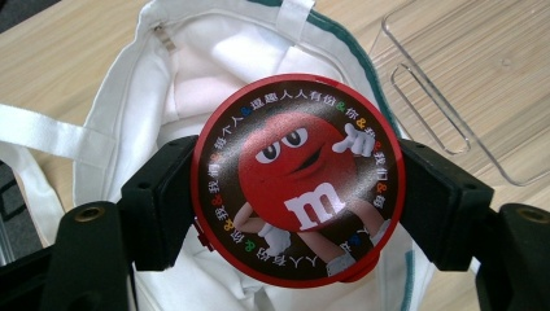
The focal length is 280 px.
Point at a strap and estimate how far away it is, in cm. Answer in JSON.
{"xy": [31, 130], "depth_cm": 17.8}
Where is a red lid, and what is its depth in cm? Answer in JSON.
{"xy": [298, 169], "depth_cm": 8.2}
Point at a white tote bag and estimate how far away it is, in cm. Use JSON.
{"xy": [210, 44], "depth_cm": 26.3}
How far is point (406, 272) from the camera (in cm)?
15.6
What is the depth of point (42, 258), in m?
0.06
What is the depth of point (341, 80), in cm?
24.2
